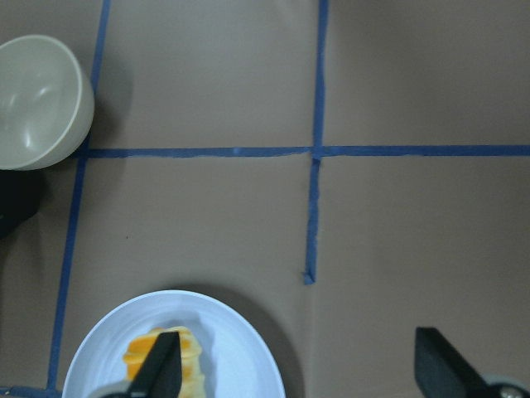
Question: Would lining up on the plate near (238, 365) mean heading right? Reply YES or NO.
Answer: NO

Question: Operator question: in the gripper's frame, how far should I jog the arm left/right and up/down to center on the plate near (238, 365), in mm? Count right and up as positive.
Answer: [-38, -104]

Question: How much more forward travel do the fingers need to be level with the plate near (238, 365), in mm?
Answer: 169

